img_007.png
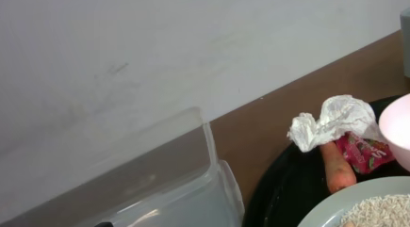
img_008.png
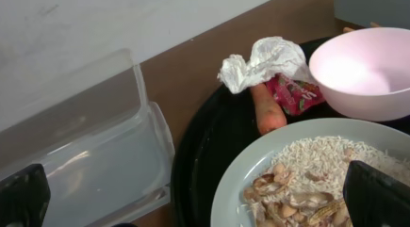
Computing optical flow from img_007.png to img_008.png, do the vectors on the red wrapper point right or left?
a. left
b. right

a

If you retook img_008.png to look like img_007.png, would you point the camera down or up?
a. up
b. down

a

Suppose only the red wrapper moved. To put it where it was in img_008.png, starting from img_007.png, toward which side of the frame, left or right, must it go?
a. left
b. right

a

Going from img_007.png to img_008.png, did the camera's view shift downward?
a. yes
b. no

a

